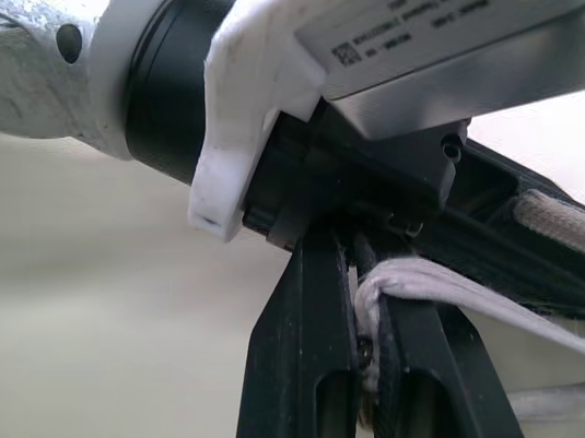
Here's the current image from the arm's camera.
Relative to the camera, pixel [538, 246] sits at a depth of 8.9 cm.
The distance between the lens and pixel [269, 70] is 6.4 cm.
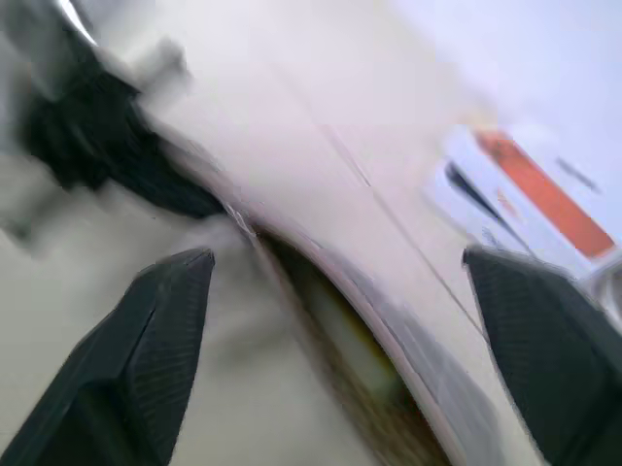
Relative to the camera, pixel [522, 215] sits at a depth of 34.2 cm.
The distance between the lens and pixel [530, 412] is 7.4 cm.
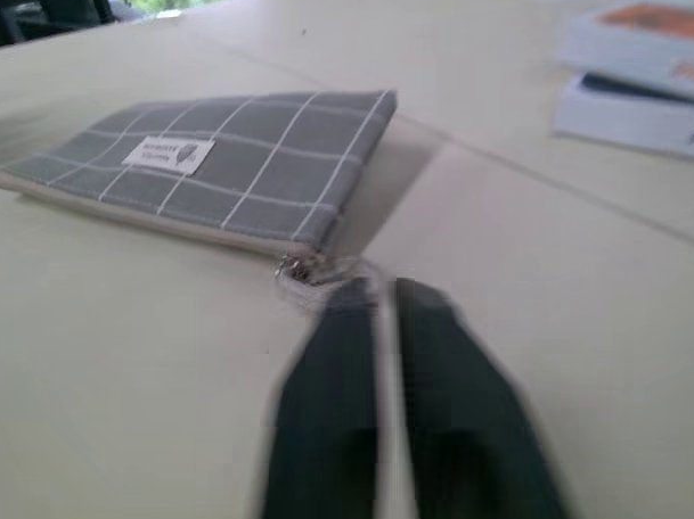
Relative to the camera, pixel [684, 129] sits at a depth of 25.6 cm.
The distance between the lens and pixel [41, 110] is 35.9 cm.
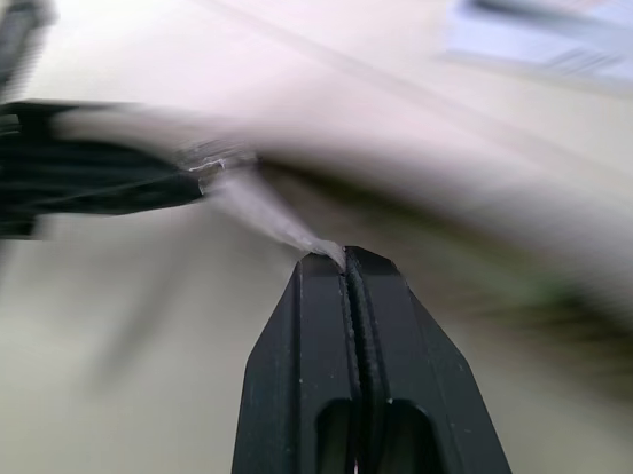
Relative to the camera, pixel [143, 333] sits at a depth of 17.3 cm.
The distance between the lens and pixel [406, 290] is 7.5 cm.
